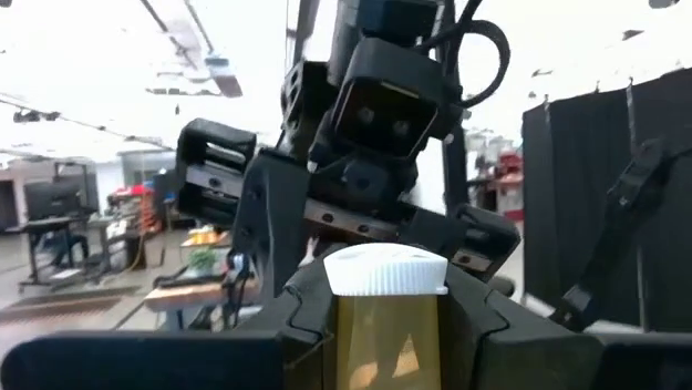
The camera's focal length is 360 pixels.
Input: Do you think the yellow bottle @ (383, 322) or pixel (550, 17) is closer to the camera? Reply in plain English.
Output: Between the yellow bottle @ (383, 322) and pixel (550, 17), the one closer to the camera is the yellow bottle @ (383, 322).
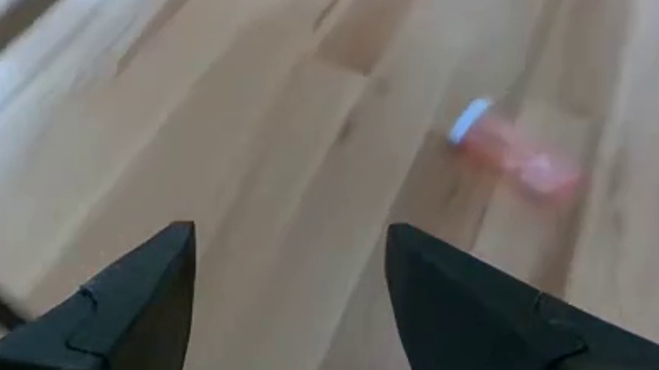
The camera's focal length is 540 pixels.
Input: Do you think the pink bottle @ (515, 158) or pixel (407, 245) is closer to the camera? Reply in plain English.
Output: Between the pink bottle @ (515, 158) and pixel (407, 245), the one closer to the camera is pixel (407, 245).
